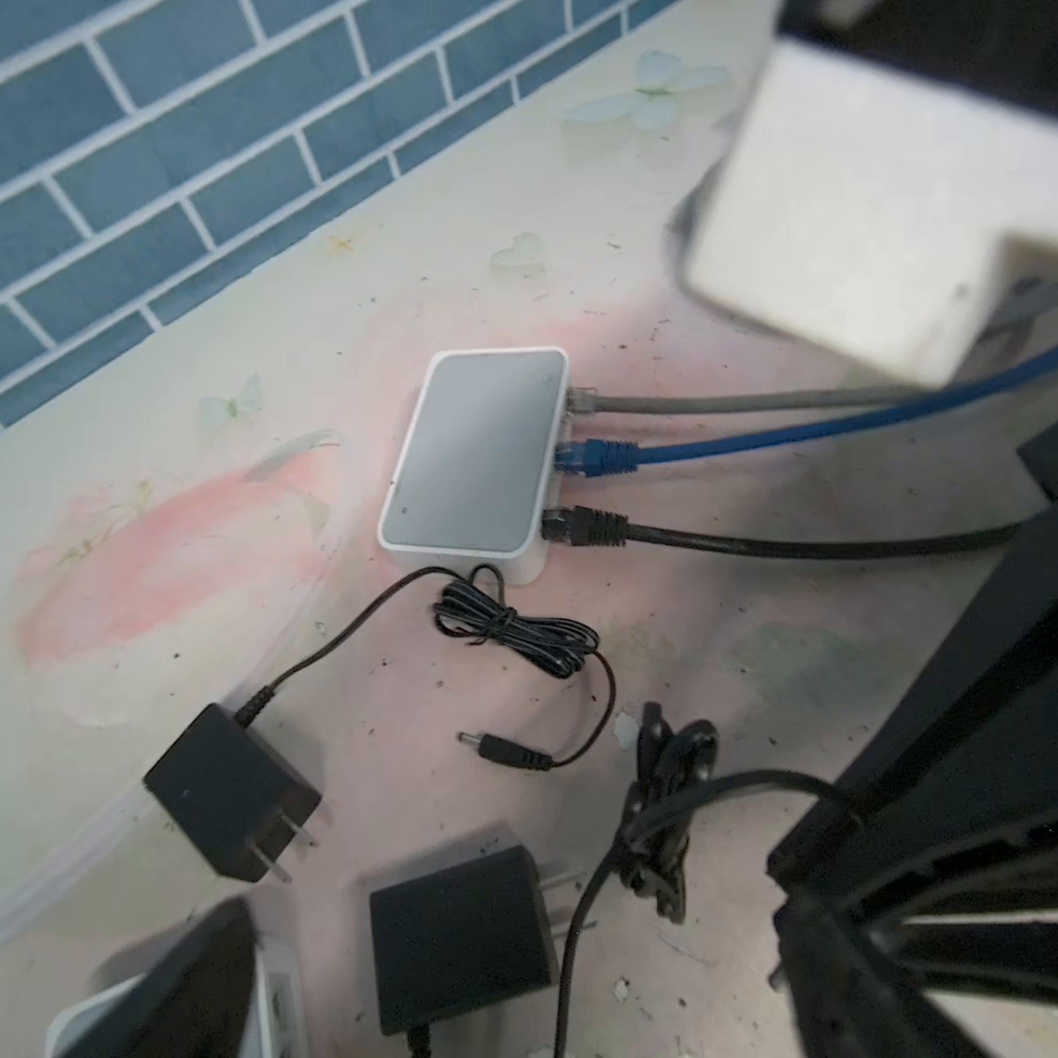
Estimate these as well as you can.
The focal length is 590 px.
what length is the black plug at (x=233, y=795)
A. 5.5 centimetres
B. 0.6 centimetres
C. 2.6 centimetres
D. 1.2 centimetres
A. 5.5 centimetres
